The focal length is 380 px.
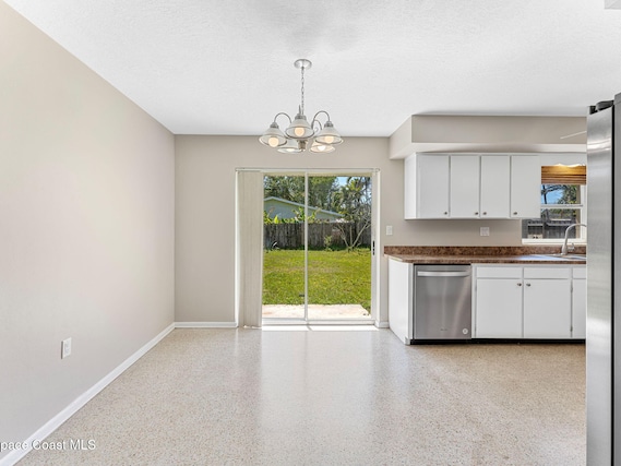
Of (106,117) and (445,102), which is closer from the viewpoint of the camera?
(106,117)

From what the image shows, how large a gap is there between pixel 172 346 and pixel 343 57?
3.25m

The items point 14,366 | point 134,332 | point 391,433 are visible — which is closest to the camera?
point 14,366

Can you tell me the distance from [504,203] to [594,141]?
12.0ft

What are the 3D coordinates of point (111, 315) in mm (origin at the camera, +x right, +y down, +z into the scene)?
(-1634, 682, 3067)

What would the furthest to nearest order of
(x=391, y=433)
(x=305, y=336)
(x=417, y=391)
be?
(x=305, y=336) > (x=417, y=391) > (x=391, y=433)

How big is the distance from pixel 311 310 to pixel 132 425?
9.58ft

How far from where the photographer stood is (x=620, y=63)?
2.75m

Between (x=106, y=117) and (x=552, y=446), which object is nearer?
(x=552, y=446)

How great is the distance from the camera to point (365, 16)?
6.86ft

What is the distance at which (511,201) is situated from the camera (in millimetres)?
4486

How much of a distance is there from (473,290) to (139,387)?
3371 mm

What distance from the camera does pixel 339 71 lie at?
9.25ft

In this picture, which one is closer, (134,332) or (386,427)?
(386,427)

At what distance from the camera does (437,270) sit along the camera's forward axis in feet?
13.5

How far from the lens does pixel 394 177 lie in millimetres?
4878

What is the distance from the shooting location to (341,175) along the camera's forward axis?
4.95 m

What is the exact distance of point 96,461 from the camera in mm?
2017

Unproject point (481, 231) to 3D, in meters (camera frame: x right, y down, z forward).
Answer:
(2.14, -0.01, 4.84)

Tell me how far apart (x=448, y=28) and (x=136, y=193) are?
2903mm

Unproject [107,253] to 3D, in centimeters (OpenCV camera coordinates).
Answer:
(-163, 17, 299)

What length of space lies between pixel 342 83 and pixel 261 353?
8.64 ft

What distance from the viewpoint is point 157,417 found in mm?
2484
